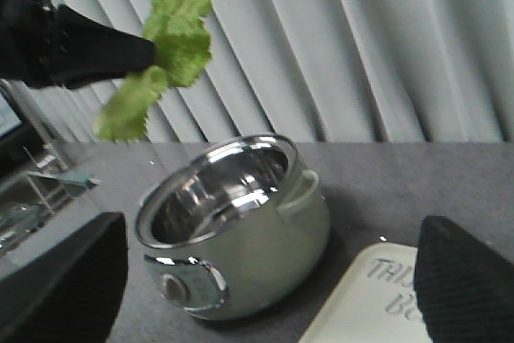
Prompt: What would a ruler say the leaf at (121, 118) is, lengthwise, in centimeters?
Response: About 6.8 centimeters.

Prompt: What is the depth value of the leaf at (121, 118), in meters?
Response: Around 0.363 meters.

